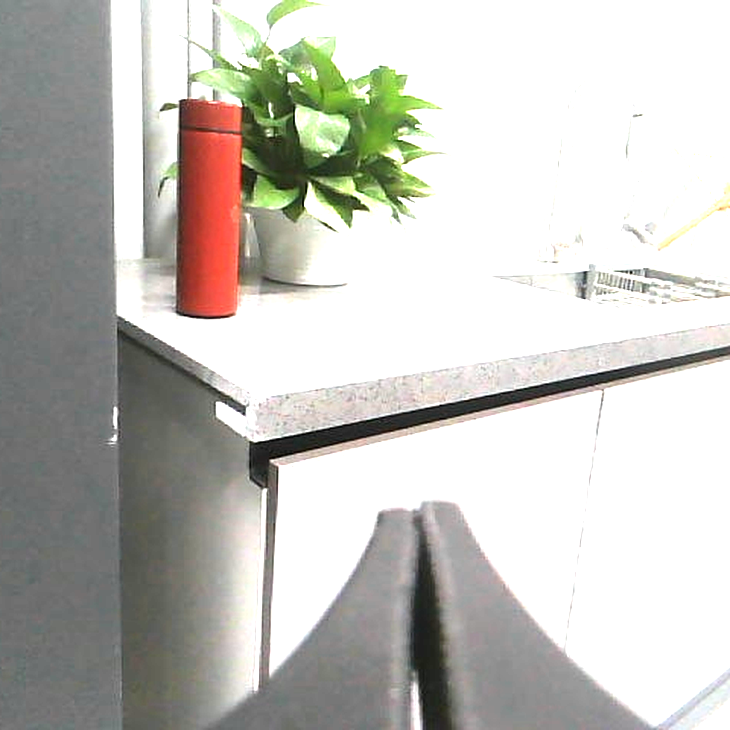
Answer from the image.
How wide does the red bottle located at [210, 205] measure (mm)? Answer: 64
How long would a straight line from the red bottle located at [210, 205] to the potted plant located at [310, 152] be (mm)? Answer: 181
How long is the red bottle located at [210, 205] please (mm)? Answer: 229
